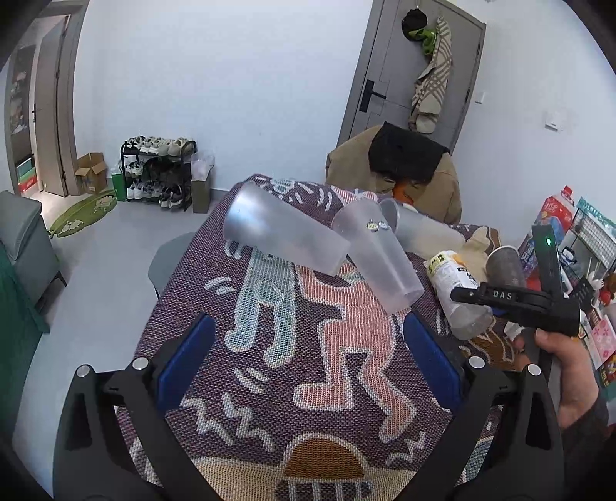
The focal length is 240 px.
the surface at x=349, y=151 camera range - 94cm.
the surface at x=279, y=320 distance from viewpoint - 25cm.
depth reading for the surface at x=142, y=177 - 147cm.
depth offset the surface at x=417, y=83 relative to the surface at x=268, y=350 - 98cm.
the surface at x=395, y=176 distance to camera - 90cm.
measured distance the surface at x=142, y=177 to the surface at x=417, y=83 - 213cm.
